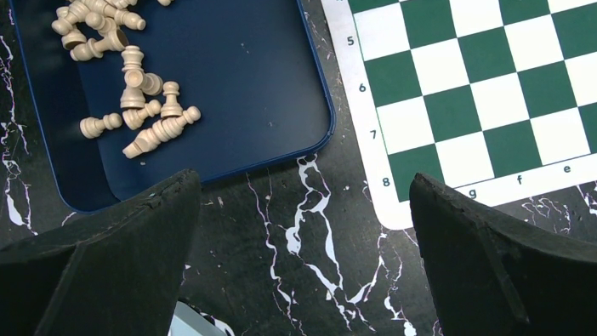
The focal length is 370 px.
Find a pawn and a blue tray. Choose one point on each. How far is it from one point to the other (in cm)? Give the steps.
Pawn: pixel (94, 125), depth ≈ 27.7 cm
Blue tray: pixel (224, 42), depth ≈ 28.8 cm
Difference in the image plane ≈ 11.6 cm
Depth difference = 28.8 − 27.7 = 1.1 cm
Straight-line distance = √(difference in the image plane² + depth difference²) = √(11.6² + 1.1²) = 11.7 cm
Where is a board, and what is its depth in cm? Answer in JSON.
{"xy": [503, 27], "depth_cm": 28.0}
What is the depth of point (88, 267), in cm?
7.4
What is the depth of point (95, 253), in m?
0.076
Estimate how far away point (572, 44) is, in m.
0.277
